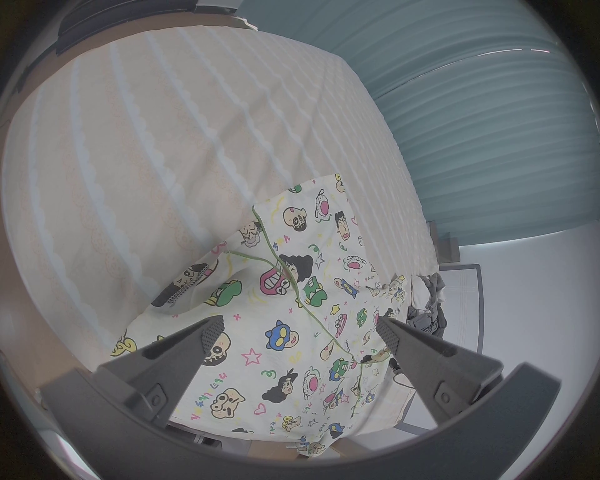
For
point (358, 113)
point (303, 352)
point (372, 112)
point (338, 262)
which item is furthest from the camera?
point (372, 112)

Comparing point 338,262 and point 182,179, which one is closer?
point 182,179

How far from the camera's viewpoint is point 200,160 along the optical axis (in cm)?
16.6

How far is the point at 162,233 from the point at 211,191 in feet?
0.239

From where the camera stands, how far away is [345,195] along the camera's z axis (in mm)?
341

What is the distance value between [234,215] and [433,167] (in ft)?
5.150

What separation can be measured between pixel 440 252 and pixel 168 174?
2.043 meters

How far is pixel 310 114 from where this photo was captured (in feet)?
1.041

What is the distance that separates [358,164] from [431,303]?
726 millimetres

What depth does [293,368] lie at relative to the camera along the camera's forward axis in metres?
0.199

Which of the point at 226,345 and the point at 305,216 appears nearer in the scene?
the point at 226,345

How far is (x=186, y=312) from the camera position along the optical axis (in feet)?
0.396

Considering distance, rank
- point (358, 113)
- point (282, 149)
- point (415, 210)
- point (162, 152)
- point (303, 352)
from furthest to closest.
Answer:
point (415, 210), point (358, 113), point (282, 149), point (303, 352), point (162, 152)

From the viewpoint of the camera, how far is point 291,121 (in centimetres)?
27.5

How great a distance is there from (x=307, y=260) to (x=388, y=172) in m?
0.617

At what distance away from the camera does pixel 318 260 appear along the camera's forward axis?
0.888 feet

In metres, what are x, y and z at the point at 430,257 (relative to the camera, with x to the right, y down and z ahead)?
(0.977, 0.129, 1.004)

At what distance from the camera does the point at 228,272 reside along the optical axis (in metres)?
0.158

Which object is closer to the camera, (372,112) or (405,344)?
(405,344)

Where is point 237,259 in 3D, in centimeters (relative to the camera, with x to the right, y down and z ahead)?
(-6.3, 2.0, 15.9)

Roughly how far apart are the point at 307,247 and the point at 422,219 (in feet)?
3.890

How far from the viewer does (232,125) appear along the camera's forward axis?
0.195 meters

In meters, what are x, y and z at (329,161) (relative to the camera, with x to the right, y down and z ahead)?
(0.065, -0.174, 0.334)
